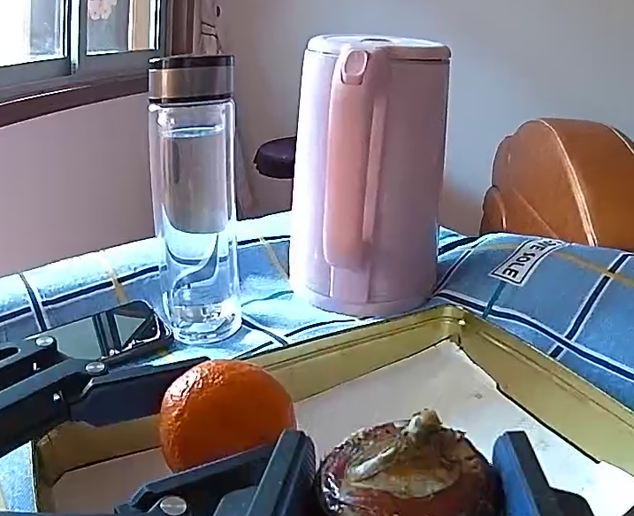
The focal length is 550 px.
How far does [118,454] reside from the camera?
27.8 centimetres

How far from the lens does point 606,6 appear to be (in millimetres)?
1989

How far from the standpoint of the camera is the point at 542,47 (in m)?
2.145

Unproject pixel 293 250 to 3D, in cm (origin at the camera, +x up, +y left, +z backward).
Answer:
(0.7, 2.2, -49.5)

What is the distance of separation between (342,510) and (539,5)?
249.6cm

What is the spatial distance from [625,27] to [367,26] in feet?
3.856

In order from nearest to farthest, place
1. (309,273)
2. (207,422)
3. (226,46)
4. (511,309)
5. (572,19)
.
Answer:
(207,422), (511,309), (309,273), (572,19), (226,46)

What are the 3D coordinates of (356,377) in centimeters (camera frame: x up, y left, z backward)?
(-7.8, -2.5, -34.7)

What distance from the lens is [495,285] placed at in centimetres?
44.8

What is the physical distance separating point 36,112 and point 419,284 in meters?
1.306

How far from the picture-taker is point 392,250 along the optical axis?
0.442 meters

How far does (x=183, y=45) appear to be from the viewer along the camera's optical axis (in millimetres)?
2144

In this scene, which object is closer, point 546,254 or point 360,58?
point 360,58

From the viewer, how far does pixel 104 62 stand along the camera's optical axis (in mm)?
1723

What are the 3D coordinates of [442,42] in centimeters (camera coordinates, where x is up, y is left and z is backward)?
(97.4, -53.2, -226.0)

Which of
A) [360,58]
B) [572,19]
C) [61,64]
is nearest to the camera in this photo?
[360,58]

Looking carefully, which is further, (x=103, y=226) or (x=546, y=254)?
(x=103, y=226)

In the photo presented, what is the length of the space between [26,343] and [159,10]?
2.167 m

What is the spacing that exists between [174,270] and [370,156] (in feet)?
0.553

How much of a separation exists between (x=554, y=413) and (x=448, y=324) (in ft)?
0.319

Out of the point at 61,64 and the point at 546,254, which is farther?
the point at 61,64

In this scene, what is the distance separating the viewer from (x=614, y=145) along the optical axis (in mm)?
1257

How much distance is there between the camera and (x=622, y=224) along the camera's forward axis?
108.8 cm
